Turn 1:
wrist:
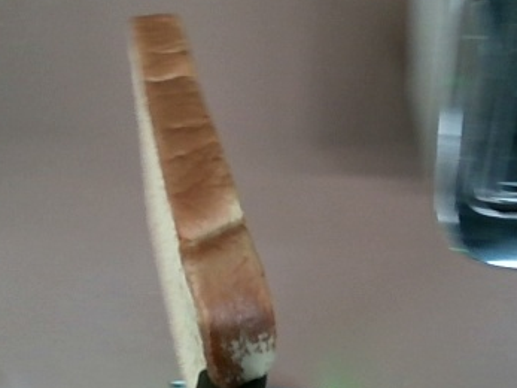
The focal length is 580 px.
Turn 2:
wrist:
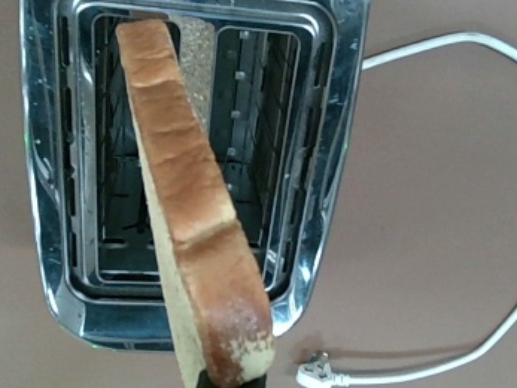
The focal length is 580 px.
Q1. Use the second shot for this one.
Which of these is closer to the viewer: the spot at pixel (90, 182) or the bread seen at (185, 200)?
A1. the bread seen at (185, 200)

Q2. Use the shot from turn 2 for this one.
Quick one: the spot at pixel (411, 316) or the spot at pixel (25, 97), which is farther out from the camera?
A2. the spot at pixel (411, 316)

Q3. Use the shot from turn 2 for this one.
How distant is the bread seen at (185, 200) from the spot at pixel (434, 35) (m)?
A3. around 0.349 m

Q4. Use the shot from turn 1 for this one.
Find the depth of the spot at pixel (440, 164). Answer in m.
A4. around 0.287 m

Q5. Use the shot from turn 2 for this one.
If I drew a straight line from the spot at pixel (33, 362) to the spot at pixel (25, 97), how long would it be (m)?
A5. around 0.387 m

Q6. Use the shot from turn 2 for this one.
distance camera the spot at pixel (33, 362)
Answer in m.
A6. around 0.564 m

